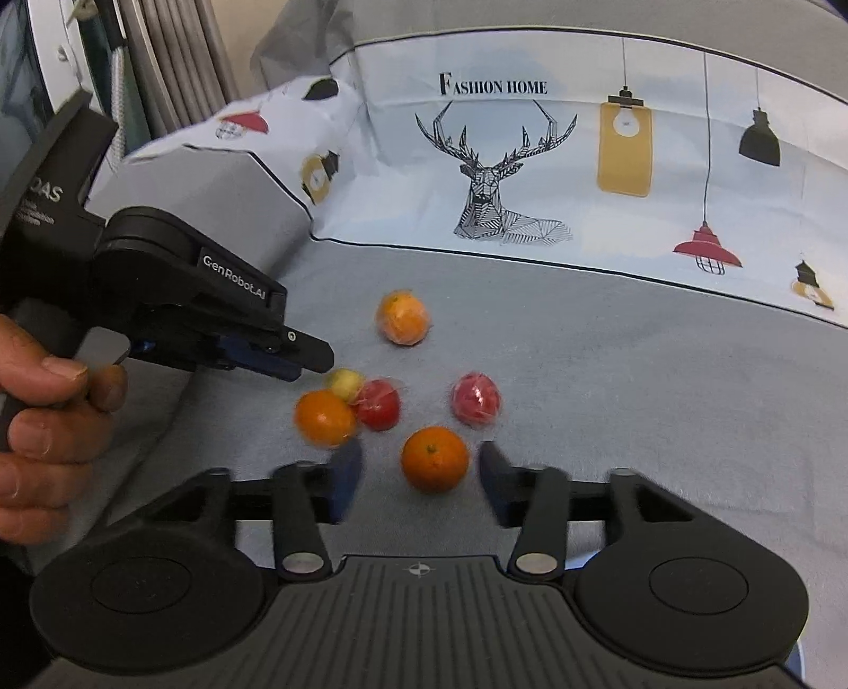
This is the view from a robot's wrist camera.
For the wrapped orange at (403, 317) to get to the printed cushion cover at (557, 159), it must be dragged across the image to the right.
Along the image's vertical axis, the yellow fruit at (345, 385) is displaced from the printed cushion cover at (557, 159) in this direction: down.
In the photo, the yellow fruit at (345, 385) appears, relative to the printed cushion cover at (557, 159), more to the left.
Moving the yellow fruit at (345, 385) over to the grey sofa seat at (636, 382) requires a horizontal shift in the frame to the right.
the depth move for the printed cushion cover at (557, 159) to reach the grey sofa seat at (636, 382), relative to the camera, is closer
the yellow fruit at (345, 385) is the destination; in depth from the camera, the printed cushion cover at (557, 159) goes closer
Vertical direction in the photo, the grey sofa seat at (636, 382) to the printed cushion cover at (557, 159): up.
